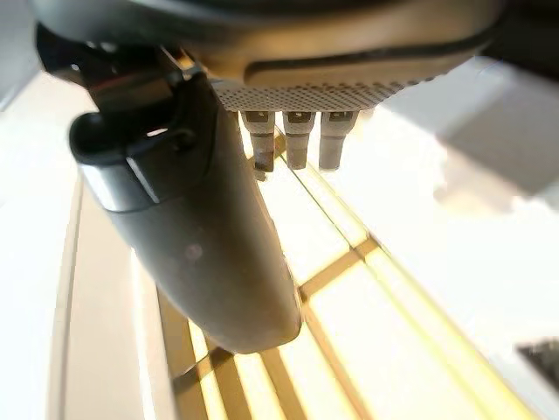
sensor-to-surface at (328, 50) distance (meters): 0.050
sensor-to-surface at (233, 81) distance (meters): 0.065
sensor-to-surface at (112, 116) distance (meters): 0.052
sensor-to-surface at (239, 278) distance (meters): 0.073
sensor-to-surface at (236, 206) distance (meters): 0.065
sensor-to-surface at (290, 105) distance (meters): 0.090
